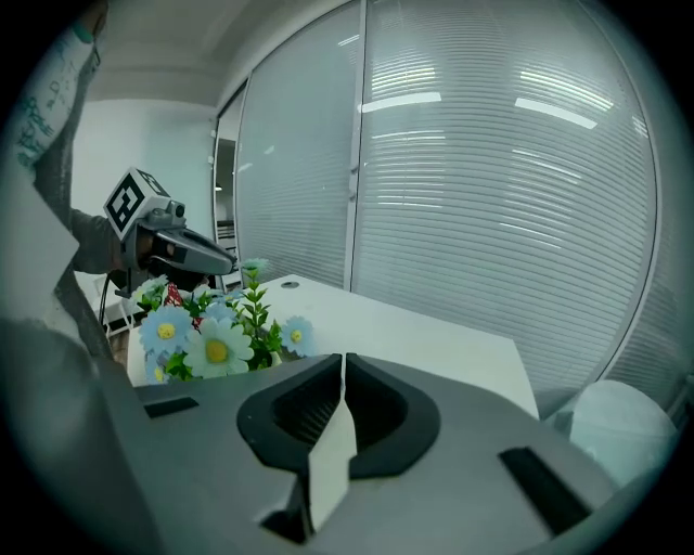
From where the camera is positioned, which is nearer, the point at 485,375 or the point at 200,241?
the point at 200,241

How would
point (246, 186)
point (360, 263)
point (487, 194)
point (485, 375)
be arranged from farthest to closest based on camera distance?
point (246, 186) → point (360, 263) → point (487, 194) → point (485, 375)

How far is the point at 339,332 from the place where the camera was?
13.53 inches

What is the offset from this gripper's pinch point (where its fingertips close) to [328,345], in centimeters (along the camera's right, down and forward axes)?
(-2.9, 7.9, 19.5)

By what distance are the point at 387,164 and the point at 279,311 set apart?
0.562m

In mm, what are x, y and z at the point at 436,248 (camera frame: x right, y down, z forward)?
(273, -85, 460)

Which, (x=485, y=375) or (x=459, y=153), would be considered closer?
(x=485, y=375)

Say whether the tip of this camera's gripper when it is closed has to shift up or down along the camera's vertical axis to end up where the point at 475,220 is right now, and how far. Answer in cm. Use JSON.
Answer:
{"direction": "up", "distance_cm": 20.9}

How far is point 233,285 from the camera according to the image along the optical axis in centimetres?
212.1

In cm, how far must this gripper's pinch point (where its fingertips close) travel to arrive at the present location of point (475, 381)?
29.0

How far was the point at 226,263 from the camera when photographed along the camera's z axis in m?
0.177

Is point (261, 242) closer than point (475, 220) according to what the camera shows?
No

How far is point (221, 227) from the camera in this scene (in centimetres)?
179.6

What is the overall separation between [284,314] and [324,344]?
0.152 meters

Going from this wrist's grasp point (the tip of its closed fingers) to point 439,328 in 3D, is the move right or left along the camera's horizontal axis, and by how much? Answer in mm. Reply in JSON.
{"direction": "right", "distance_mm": 239}

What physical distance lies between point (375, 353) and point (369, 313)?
145mm

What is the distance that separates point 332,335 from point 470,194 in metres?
0.513

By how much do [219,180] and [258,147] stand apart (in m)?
1.320

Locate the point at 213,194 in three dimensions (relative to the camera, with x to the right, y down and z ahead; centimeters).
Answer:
(-161.2, -99.3, 153.3)

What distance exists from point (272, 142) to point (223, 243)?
1.726 metres

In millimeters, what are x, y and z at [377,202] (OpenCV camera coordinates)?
(106, -255, 526)

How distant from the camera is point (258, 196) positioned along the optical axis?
35.05 inches

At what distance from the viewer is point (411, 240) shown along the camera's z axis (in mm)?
498

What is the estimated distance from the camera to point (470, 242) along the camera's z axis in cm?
39.7

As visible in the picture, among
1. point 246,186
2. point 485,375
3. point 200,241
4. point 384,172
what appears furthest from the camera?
point 246,186

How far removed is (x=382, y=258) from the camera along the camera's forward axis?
1.879ft

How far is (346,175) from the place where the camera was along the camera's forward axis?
0.553 metres
